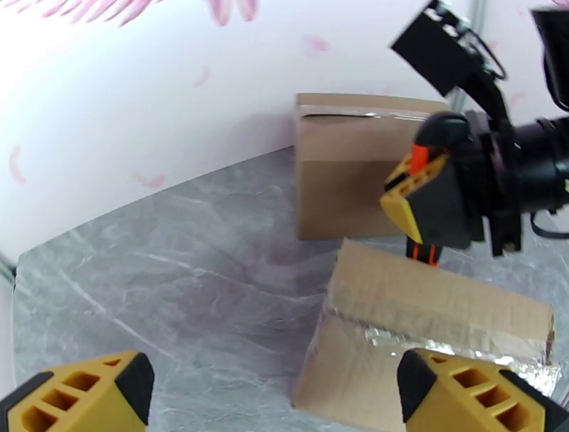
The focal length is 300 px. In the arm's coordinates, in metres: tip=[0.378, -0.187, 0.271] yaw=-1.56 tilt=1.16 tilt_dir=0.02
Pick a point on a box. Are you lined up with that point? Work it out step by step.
Box: at (352, 137)
Going straight down, the gripper lands at: (287, 408)
Offset right in the image ≈ 0.079 m
Offset up in the image ≈ 0.256 m
Image right, in the arm's axes = (cos(yaw), sin(yaw)) = (cos(-1.56), sin(-1.56)) = (0.011, -1.000)
Image up, in the arm's axes = (-sin(yaw), cos(yaw)) = (1.000, 0.011)
Move = offset right × image right + offset up × image up = 0.079 × (0.011, -1.000) + 0.256 × (1.000, 0.011) = (0.257, -0.076) m
Goal = tip + move = (0.378, -0.187) + (0.257, -0.076) = (0.635, -0.263) m
Distance to move = √(0.257² + (-0.076)²) = 0.268 m
Lined up (within 0.02 m)? 0.268 ≥ 0.02, so no
